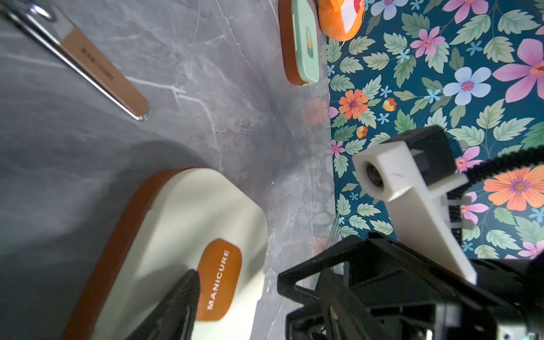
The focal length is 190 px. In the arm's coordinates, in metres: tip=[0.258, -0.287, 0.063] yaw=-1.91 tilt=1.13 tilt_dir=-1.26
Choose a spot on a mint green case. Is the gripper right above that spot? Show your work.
Mint green case: at (305, 29)
Where the gripper would land: (224, 268)
Error right in the image ≈ 0.147 m
Error up in the image ≈ 0.249 m
Image right, in the arm's axes = (cos(yaw), sin(yaw)) = (cos(-1.91), sin(-1.91)) = (-0.333, -0.943)
Image up, in the arm's axes = (-sin(yaw), cos(yaw)) = (0.943, -0.333)
Move = error right × image right + error up × image up = 0.147 × (-0.333, -0.943) + 0.249 × (0.943, -0.333) = (0.186, -0.222) m
Target = tip + move = (0.258, -0.287) + (0.186, -0.222) = (0.444, -0.509) m
Distance to move = √(0.186² + (-0.222)²) = 0.290 m
Lined up (within 0.02 m)? 0.290 ≥ 0.02, so no
